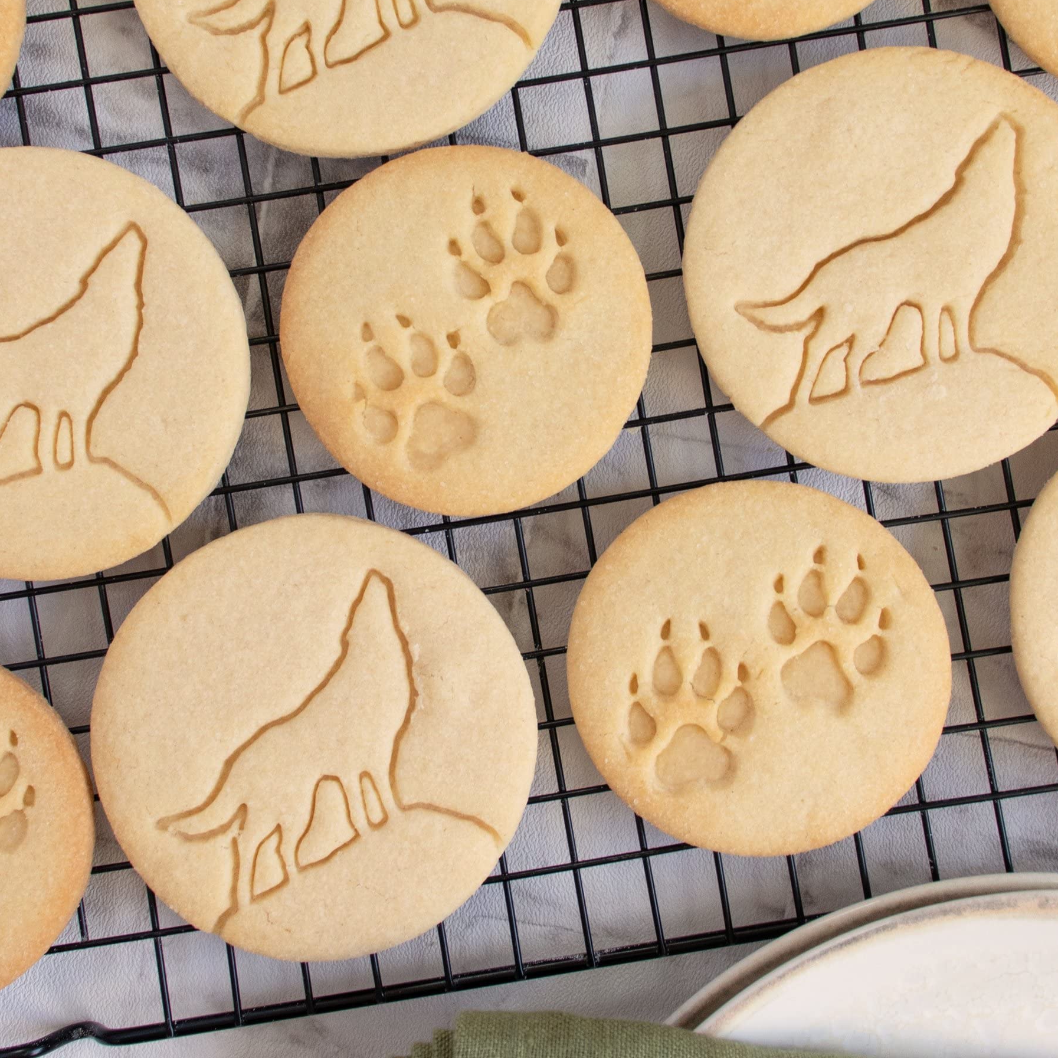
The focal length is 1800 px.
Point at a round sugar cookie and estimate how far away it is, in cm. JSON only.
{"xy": [314, 736], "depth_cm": 32.1}
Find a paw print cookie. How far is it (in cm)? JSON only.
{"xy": [757, 667], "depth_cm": 32.3}
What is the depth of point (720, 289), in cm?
32.6
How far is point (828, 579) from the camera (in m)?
0.324
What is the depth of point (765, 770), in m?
0.322
